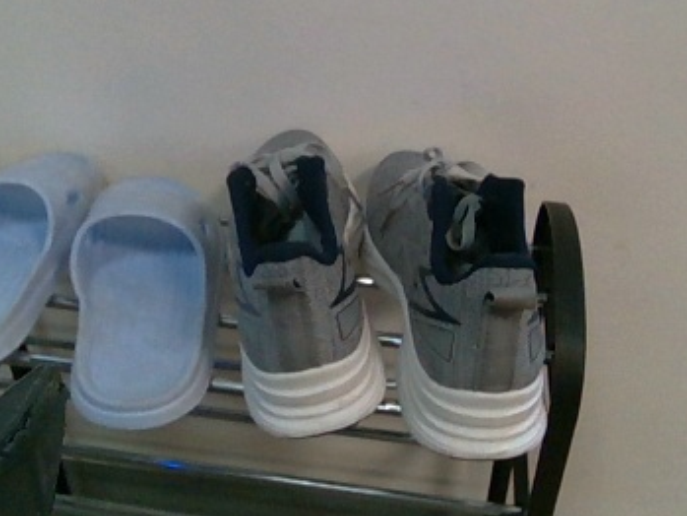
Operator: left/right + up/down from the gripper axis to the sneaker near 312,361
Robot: Go 2cm left and 20cm down.
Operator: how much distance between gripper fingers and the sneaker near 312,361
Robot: 32cm, roughly.
